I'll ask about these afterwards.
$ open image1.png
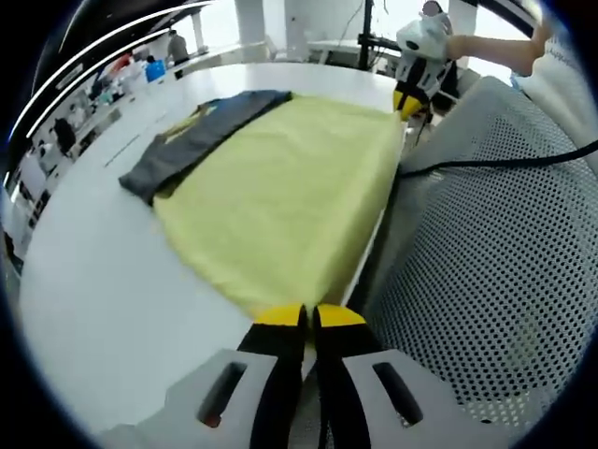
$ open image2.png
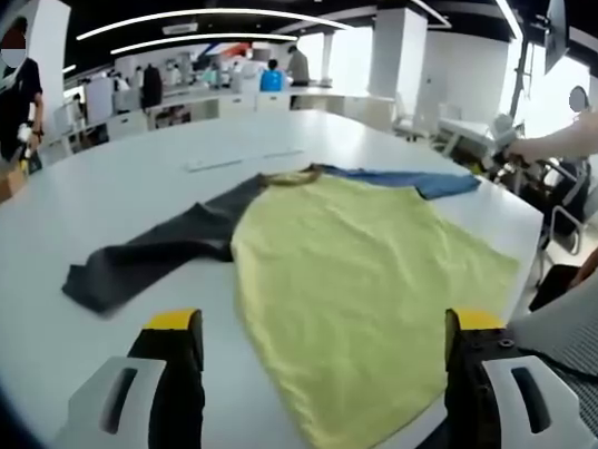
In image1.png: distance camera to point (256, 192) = 19 centimetres
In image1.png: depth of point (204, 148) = 24 centimetres
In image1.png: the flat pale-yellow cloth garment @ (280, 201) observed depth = 18 centimetres
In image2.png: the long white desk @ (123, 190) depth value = 40 centimetres
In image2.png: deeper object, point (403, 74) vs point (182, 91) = point (182, 91)
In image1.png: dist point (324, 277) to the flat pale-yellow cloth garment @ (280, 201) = 8 centimetres
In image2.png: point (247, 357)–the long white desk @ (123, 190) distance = 45 centimetres
